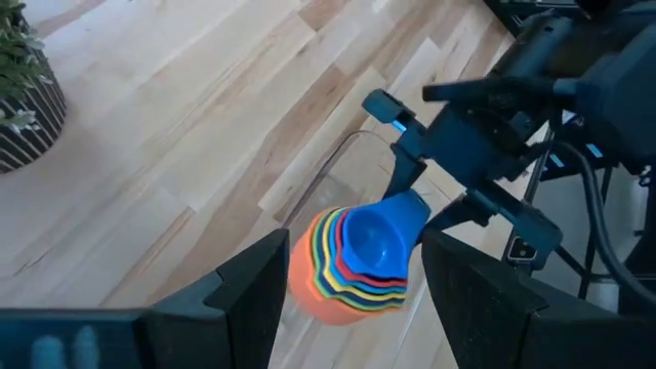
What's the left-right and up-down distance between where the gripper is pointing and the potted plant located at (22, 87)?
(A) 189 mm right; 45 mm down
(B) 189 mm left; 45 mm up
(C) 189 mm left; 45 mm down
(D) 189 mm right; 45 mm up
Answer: (B)
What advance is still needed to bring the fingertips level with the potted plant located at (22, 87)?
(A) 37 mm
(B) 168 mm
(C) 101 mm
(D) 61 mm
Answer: (C)
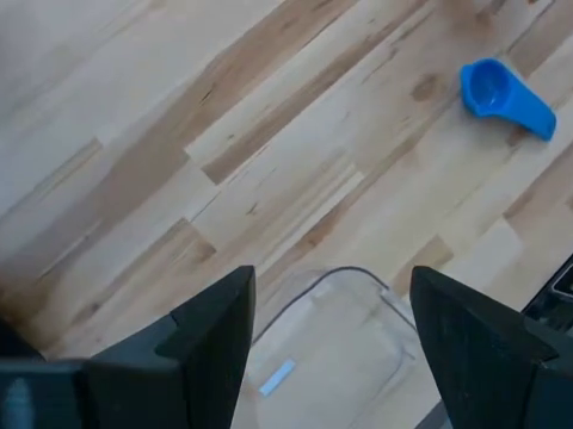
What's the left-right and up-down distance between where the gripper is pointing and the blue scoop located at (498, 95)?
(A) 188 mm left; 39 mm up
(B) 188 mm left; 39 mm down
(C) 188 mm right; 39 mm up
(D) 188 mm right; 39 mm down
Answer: (C)
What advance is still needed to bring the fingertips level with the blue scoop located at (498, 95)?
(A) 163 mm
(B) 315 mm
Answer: (B)
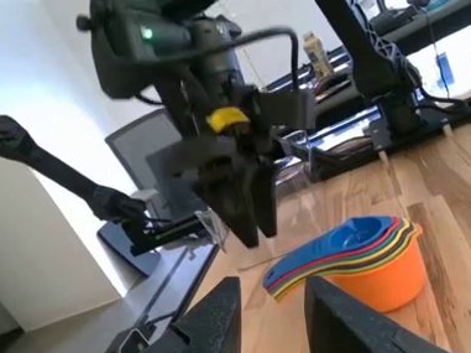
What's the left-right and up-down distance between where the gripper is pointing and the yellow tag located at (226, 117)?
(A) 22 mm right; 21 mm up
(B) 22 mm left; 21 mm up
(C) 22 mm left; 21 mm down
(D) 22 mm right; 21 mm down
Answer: (B)
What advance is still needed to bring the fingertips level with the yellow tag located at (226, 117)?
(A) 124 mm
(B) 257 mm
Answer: (B)
